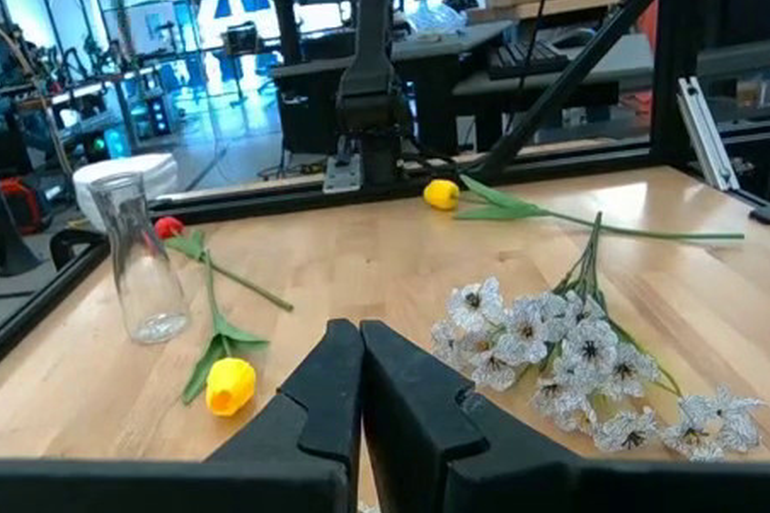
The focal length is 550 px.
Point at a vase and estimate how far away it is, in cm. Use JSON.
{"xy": [142, 256], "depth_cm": 48.4}
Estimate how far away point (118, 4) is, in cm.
482.4
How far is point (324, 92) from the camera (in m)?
1.339
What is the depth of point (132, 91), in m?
4.998
